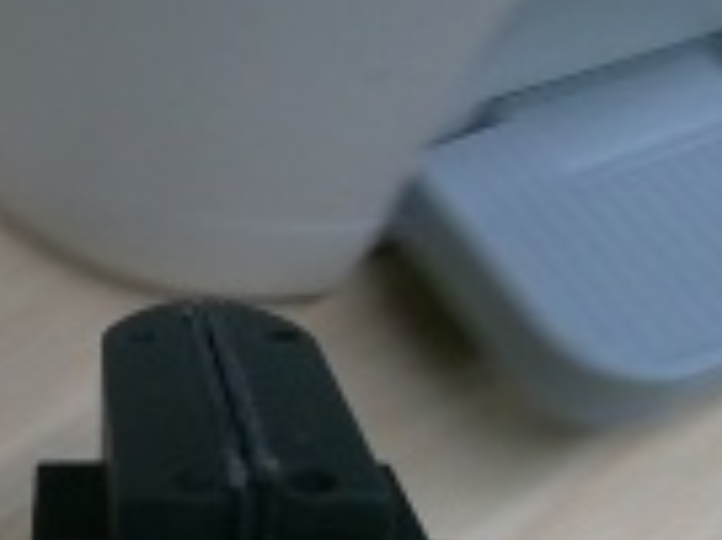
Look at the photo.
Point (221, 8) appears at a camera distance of 0.109 m.
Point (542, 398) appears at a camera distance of 0.136 m.
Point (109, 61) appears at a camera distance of 0.119 m.
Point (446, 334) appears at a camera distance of 0.164 m.
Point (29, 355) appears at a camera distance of 0.145 m.
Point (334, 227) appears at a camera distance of 0.138 m.
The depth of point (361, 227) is 0.140 m.
